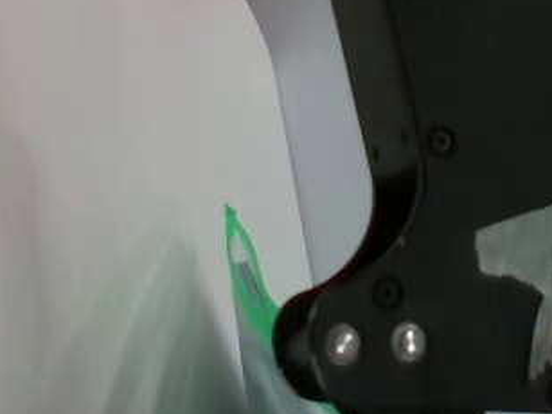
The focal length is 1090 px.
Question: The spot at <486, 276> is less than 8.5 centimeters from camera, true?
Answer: No

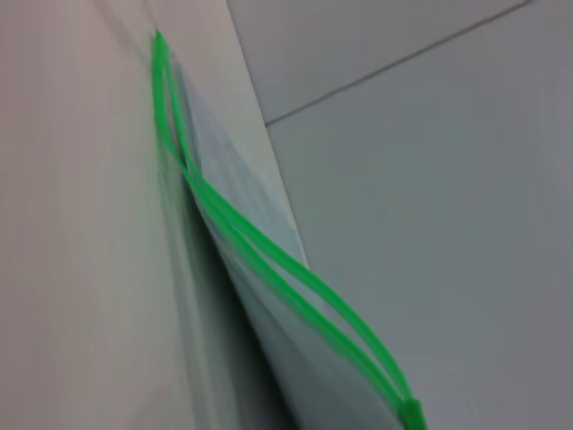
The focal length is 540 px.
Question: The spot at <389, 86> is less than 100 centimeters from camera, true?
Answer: Yes

